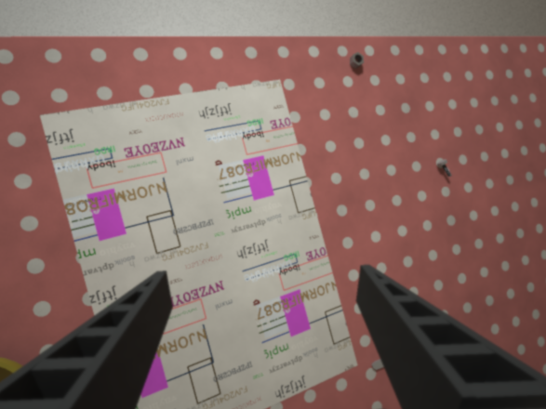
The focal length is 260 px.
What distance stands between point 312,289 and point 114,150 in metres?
0.22

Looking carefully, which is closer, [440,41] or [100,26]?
[440,41]

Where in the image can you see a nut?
[358, 58]

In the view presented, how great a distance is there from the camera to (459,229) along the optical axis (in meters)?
0.31

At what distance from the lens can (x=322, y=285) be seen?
10.31 inches

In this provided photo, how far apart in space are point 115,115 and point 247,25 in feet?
3.70

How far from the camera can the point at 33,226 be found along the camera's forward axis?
0.666 ft

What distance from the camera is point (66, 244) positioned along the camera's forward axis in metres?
0.21

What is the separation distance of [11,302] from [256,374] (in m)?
0.20

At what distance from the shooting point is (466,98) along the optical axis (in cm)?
32.8

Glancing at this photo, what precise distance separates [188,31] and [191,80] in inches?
40.64

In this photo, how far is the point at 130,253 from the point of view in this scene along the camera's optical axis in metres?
0.22

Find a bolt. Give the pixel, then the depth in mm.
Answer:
(445, 167), 304 mm

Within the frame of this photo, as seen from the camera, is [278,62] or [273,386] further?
[278,62]

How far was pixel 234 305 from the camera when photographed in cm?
23.9

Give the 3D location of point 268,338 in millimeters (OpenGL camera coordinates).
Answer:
(-5, -125, -244)

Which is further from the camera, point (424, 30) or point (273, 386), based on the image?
point (424, 30)

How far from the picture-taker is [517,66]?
354mm

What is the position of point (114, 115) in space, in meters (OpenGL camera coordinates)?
(-0.136, 0.076, -0.224)
